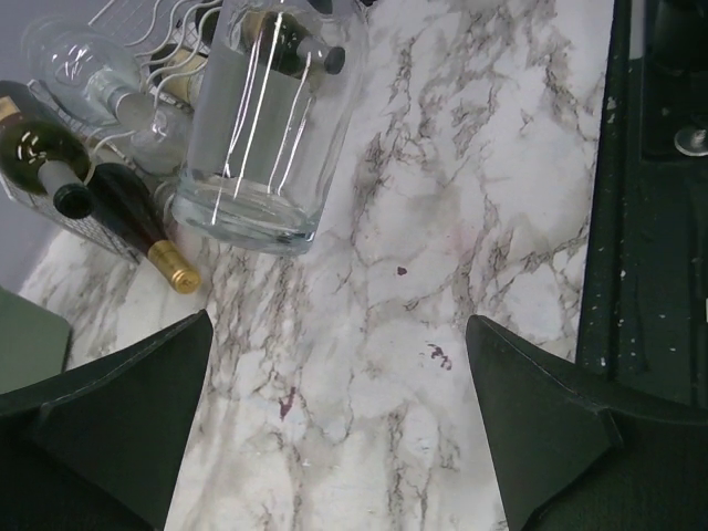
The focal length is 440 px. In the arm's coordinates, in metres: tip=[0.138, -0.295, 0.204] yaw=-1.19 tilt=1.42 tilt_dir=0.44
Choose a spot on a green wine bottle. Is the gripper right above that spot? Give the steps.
Green wine bottle: at (45, 160)
Going straight down, the gripper lands at: (460, 426)
Error right in the picture ≈ -0.312 m
Error up in the picture ≈ 0.227 m
Picture right, in the arm's axes = (cos(yaw), sin(yaw)) = (cos(-1.19), sin(-1.19)) = (0.372, -0.928)
Picture up, in the arm's axes = (-sin(yaw), cos(yaw)) = (0.928, 0.372)
Move = error right * picture right + error up * picture up = -0.312 * (0.372, -0.928) + 0.227 * (0.928, 0.372) = (0.095, 0.374) m
New position = tip + move = (0.138, -0.295) + (0.095, 0.374) = (0.233, 0.079) m
Distance to move = sqrt(0.095^2 + 0.374^2) = 0.386 m
Lined up (within 0.02 m)? 0.386 >= 0.02, so no
